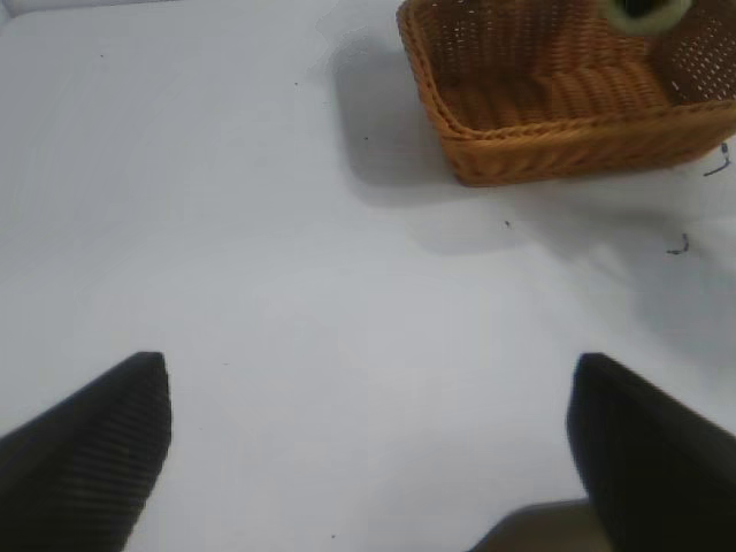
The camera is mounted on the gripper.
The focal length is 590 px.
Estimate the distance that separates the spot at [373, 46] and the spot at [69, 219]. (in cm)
30.1
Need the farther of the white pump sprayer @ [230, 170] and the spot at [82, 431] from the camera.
Not in the image
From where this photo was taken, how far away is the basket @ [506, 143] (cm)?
37.7
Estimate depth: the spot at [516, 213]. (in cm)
43.1
